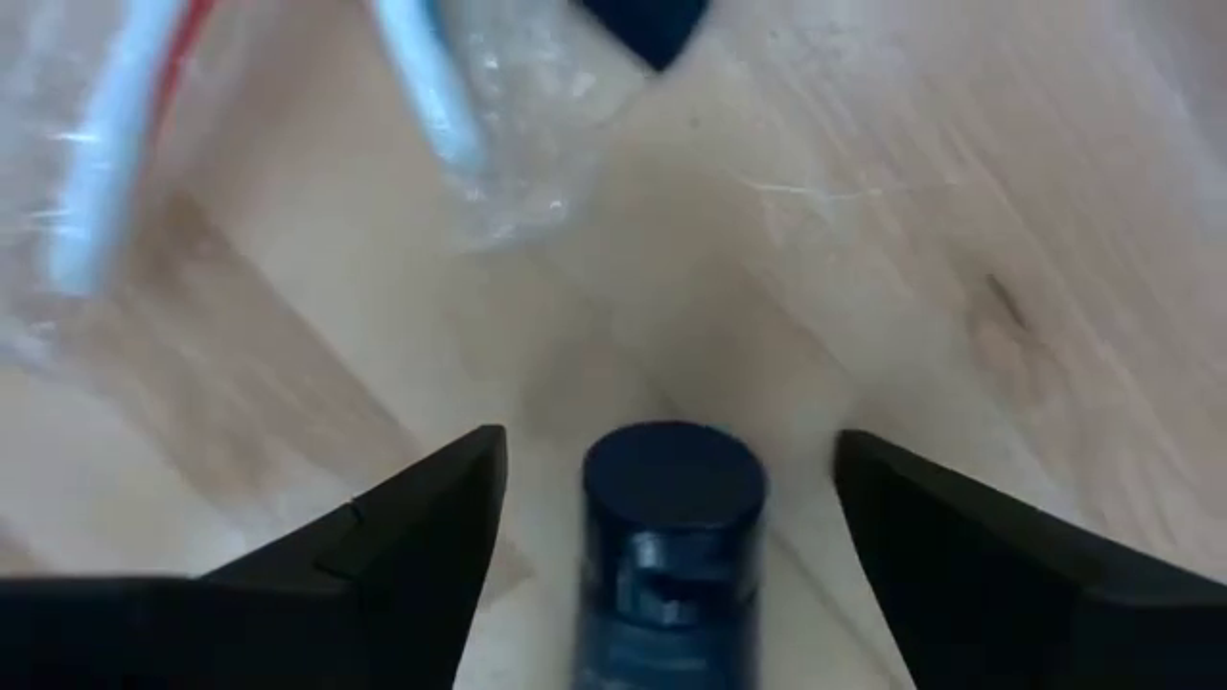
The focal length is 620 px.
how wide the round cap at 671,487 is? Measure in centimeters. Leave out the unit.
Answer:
2.6
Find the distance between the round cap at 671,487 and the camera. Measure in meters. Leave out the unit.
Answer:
0.095
